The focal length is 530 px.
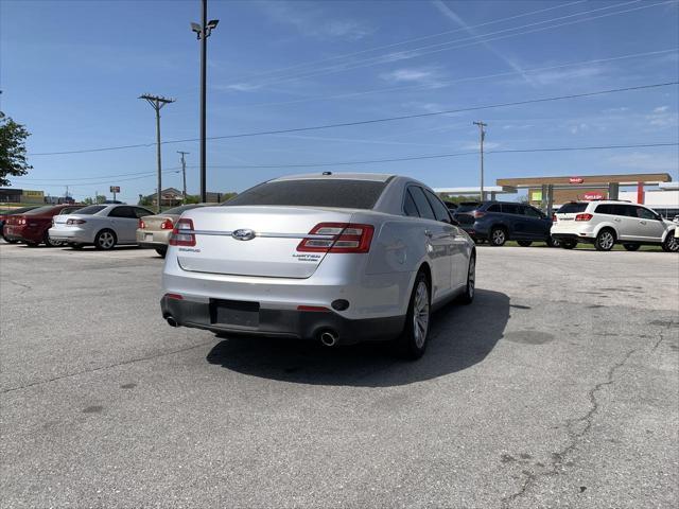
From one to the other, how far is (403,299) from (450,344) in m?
1.27

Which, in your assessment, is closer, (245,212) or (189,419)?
(189,419)

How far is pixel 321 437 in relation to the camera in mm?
3031

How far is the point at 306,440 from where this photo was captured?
9.80ft

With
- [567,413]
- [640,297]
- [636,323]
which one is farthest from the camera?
[640,297]

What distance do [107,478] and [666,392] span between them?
12.4ft

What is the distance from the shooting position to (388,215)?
4.26 metres

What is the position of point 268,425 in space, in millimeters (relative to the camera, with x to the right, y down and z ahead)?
(-418, 1016, 3172)

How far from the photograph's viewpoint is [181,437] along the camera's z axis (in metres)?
2.99

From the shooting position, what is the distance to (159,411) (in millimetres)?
3346

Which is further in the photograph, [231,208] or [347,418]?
[231,208]

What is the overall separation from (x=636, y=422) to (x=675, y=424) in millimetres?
244

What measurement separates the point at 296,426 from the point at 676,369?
3.37 metres

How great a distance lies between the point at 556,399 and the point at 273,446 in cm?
204

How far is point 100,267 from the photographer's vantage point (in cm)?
1120

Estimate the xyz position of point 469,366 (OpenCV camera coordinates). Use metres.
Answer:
(1.08, 0.93, 4.45)

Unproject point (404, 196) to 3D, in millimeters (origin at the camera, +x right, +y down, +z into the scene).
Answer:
(603, -534, 4941)

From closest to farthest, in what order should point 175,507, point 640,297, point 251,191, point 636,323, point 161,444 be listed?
point 175,507
point 161,444
point 251,191
point 636,323
point 640,297

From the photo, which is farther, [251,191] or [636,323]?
[636,323]

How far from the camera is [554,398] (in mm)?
3740

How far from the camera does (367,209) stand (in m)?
4.23

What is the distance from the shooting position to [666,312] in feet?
22.7

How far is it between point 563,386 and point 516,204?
708 inches
